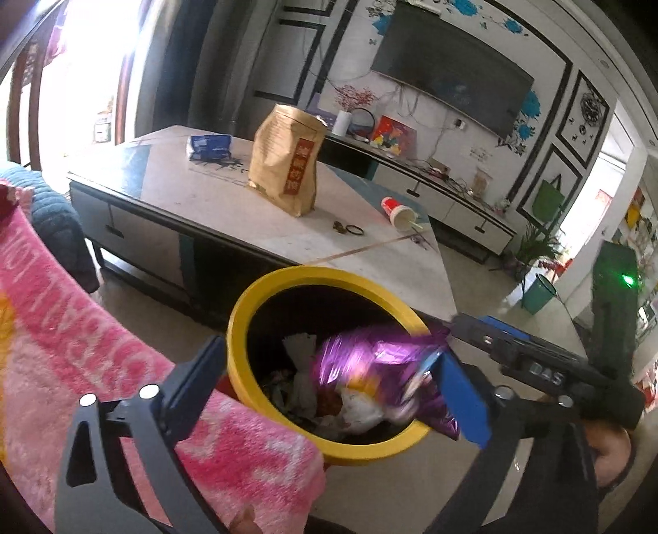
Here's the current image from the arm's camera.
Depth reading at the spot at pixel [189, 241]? About 50.7 centimeters.
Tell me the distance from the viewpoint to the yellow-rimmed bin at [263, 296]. 29.7 centimeters or so.
